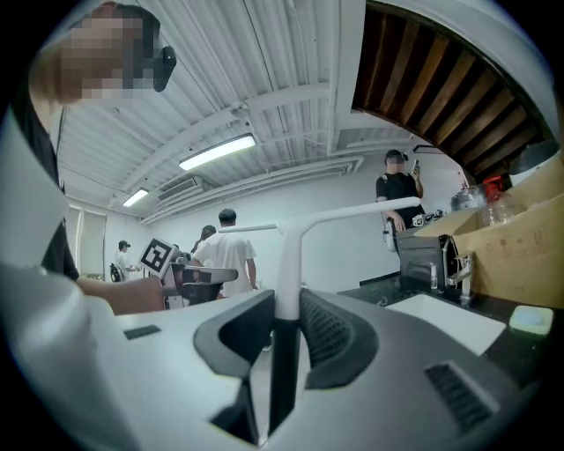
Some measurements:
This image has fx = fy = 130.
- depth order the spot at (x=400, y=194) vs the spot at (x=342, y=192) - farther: spot at (x=342, y=192)
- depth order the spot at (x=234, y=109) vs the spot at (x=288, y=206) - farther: spot at (x=288, y=206)
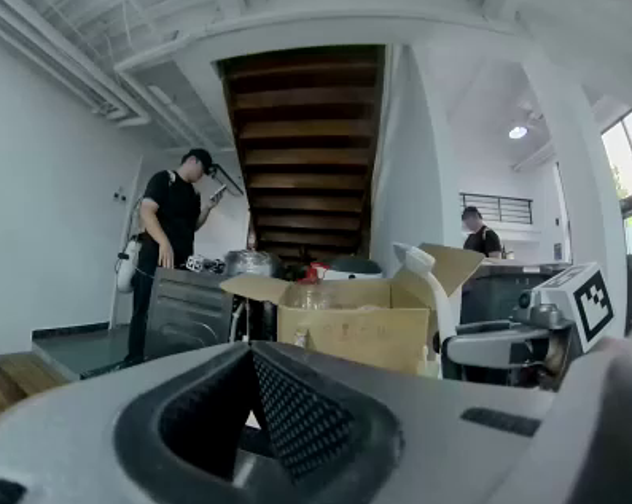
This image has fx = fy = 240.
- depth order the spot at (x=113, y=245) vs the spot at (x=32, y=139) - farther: spot at (x=113, y=245)
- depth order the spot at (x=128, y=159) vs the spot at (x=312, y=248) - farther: spot at (x=312, y=248)
